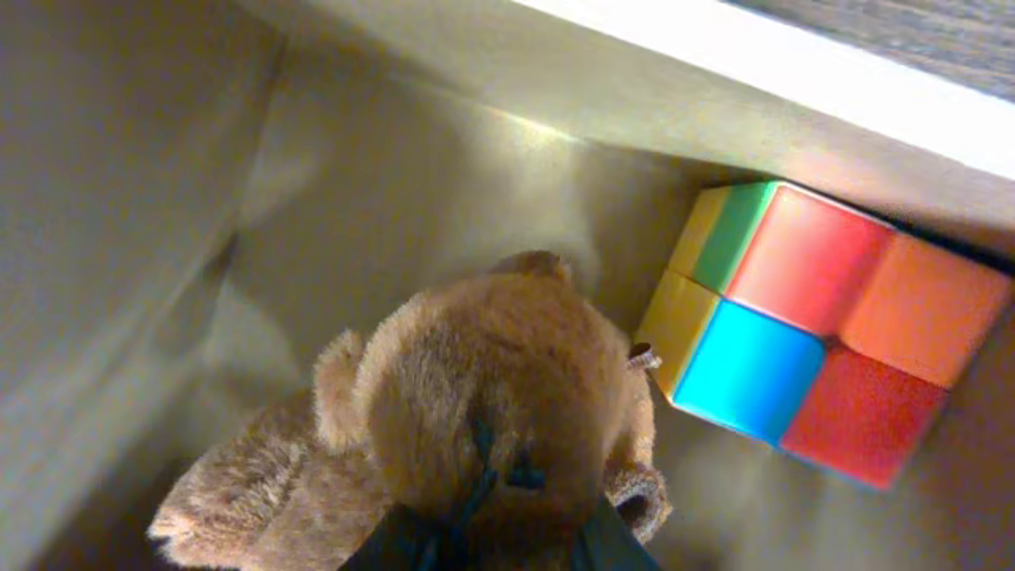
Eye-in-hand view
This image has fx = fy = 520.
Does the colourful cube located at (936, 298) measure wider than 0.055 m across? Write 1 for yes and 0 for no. 0
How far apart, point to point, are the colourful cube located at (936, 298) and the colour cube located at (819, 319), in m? About 0.022 m.
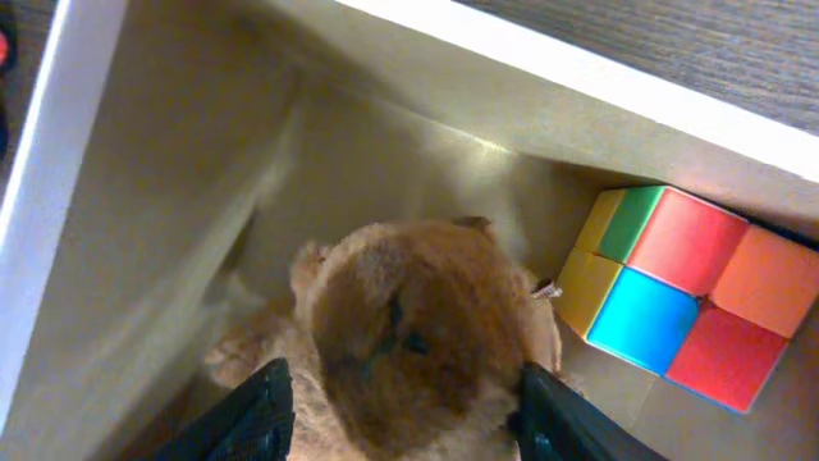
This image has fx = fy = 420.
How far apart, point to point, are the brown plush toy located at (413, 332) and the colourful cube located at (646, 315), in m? About 0.071 m.
